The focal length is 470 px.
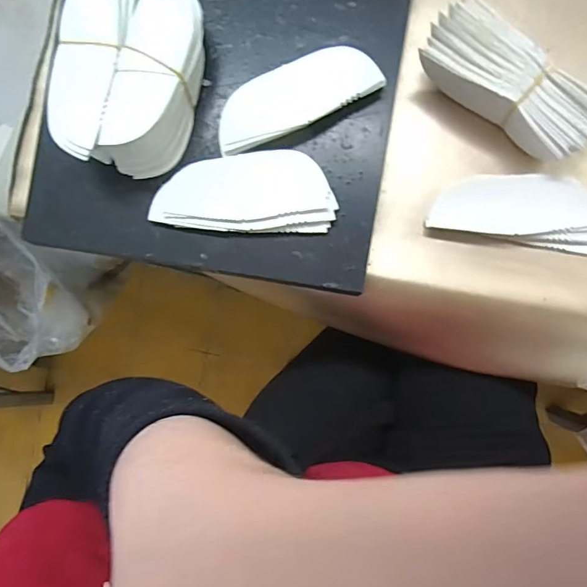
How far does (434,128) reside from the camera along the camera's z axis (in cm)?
41.9

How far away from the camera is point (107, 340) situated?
1.089 metres

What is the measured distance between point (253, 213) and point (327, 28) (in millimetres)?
171

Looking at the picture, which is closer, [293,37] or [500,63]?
[500,63]

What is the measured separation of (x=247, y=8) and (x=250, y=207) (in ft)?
0.567

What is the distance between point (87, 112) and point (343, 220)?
0.215m

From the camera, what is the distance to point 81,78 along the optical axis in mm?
362

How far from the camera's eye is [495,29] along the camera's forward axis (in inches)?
14.57

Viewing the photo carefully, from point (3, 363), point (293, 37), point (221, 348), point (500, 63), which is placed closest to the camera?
point (500, 63)

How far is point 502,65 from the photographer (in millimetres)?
366

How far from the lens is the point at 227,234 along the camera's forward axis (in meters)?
0.393

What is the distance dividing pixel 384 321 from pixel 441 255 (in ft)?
0.255

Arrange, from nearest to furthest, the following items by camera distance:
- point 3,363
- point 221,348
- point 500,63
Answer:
1. point 500,63
2. point 3,363
3. point 221,348

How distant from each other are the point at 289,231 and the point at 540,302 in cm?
22.3

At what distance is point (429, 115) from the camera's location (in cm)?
41.9

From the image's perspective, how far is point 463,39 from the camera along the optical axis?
375 millimetres

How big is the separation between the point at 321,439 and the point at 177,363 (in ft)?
2.176

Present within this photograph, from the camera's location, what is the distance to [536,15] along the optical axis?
1.351 feet

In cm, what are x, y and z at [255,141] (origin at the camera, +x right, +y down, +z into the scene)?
(-3.2, -12.5, 39.3)

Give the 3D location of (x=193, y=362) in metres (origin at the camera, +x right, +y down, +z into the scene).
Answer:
(-0.242, 0.168, 1.109)

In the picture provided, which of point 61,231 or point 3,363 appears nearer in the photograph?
point 61,231

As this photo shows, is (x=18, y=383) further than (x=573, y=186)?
Yes

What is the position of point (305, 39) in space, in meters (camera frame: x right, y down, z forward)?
(0.010, -0.215, 0.407)
